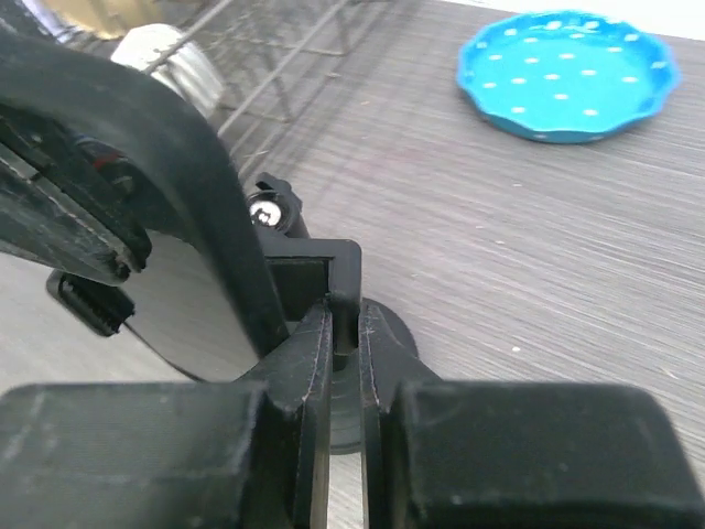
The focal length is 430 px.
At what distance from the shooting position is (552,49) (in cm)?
45.4

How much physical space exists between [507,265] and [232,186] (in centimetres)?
30.0

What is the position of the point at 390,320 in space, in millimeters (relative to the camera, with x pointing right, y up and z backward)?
(26, -41, -312)

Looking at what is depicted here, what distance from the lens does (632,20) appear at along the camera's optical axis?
48.4 cm

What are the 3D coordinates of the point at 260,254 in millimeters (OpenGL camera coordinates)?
(-18, 2, -84)

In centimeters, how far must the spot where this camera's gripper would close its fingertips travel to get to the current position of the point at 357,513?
17.1

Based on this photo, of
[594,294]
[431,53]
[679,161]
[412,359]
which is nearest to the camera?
[412,359]

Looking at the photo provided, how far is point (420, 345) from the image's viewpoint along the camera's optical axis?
310 mm

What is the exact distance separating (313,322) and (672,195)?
36.1 cm

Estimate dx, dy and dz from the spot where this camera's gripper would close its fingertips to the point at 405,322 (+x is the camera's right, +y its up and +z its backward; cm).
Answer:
(4.1, -2.5, -17.1)

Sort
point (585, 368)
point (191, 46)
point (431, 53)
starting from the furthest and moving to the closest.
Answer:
point (431, 53) → point (191, 46) → point (585, 368)

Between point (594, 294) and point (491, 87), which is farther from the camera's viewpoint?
point (491, 87)

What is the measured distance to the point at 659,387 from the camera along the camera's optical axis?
0.895 ft

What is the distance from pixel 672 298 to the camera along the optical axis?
0.302 meters

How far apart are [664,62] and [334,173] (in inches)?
12.90

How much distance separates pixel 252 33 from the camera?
1.815 feet

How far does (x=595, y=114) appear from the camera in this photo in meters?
0.395

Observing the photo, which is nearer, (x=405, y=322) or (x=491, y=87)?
(x=405, y=322)

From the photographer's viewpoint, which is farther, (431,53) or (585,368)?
(431,53)

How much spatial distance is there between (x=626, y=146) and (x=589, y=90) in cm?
7.0

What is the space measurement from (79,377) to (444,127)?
0.388 m

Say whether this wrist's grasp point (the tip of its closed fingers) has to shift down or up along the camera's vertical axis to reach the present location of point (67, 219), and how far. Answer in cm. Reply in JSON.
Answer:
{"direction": "up", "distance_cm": 2.6}

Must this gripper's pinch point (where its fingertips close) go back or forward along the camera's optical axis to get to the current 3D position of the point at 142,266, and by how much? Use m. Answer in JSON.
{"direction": "back", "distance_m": 0.056}

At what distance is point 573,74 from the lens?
1.405 ft

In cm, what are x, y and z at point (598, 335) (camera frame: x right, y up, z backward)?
(16.9, -4.9, -29.6)

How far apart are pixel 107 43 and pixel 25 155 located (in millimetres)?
564

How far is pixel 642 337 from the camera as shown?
11.44 inches
